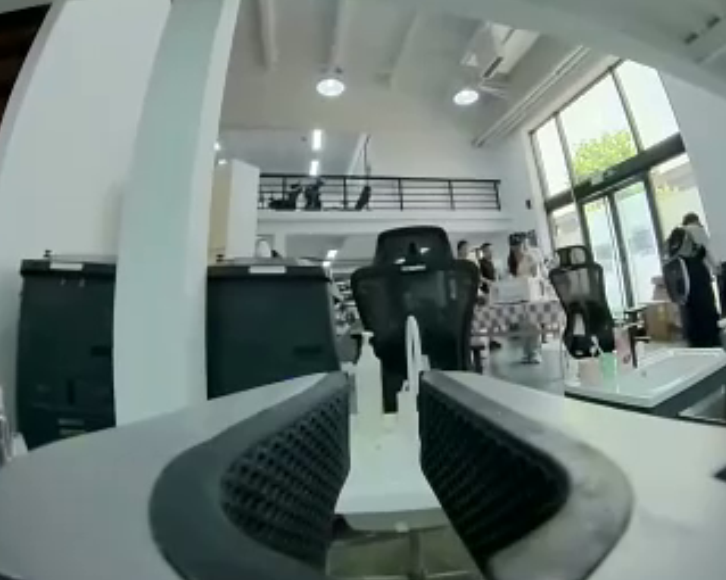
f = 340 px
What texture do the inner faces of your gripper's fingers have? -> They have a dark, grid-like textured surface.
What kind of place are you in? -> A bright, open indoor workspace
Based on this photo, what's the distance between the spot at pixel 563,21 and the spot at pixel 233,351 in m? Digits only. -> 2.46
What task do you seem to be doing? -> You seem to be lining up your open gripper with a white object on the surface ahead, perhaps to pick it up.
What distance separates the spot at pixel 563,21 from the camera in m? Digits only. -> 1.44
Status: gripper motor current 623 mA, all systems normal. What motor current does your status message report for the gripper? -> The reported gripper motor current is 623 mA.
